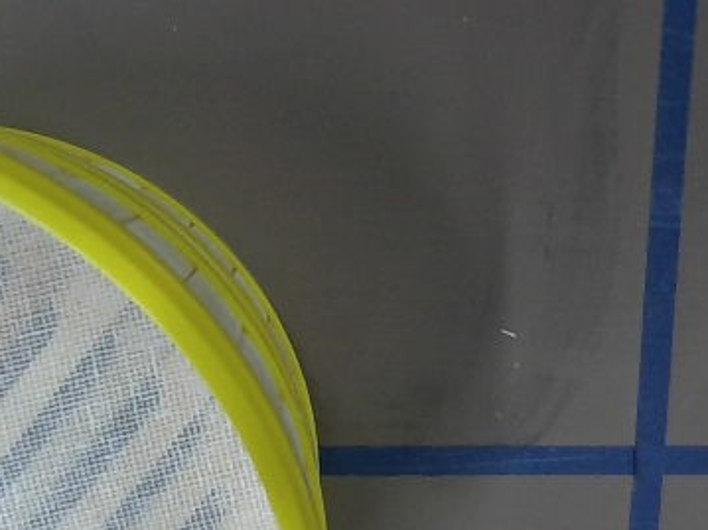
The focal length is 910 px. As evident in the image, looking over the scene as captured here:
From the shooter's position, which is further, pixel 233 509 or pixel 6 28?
pixel 6 28

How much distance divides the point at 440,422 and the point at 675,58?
13.2 cm

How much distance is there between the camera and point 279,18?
277 millimetres

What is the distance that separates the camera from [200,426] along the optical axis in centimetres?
20.0

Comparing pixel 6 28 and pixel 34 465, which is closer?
pixel 34 465

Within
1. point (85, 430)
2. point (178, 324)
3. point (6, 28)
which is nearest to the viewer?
point (178, 324)

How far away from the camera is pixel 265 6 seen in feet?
0.906

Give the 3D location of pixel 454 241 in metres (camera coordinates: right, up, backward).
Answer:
(0.031, 0.007, -0.287)

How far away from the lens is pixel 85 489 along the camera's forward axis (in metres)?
0.201

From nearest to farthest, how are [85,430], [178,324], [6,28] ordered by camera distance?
[178,324], [85,430], [6,28]

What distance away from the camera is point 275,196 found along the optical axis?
282mm

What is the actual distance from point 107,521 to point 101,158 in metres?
0.118

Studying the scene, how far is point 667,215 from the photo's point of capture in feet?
0.952

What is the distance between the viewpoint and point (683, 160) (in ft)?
0.947

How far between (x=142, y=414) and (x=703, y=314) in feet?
0.606

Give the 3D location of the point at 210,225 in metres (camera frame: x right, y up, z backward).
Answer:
(-0.045, 0.012, -0.281)

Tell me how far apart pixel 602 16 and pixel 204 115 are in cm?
12.2

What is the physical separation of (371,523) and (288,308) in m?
0.077

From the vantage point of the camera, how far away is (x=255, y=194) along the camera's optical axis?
0.923 feet

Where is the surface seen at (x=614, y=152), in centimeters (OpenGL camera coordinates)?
(7.9, 3.4, -28.7)

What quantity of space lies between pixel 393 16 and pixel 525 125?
0.051m

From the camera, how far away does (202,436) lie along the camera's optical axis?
20.0 cm

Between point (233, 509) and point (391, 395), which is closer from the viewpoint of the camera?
point (233, 509)
